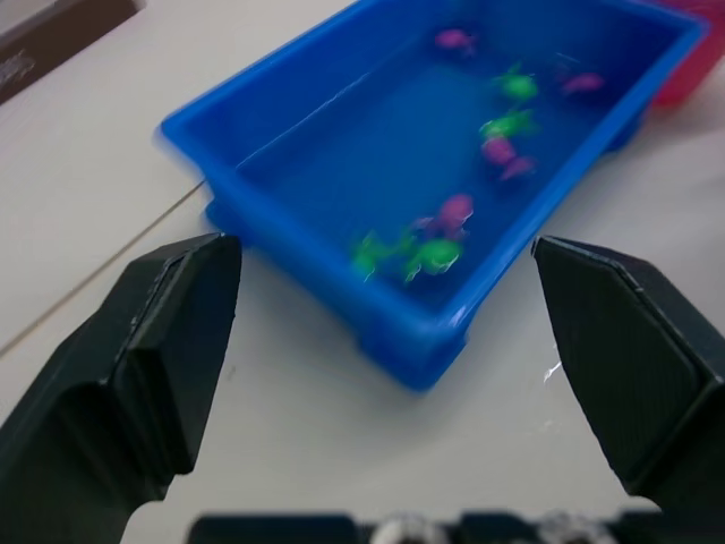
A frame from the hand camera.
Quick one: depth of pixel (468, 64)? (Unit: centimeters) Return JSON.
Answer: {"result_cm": 35.7}
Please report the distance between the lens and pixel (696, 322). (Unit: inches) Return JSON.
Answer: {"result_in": 2.5}
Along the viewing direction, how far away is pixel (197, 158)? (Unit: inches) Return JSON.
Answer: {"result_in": 8.9}
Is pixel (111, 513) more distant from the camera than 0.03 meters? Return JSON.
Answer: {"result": true}
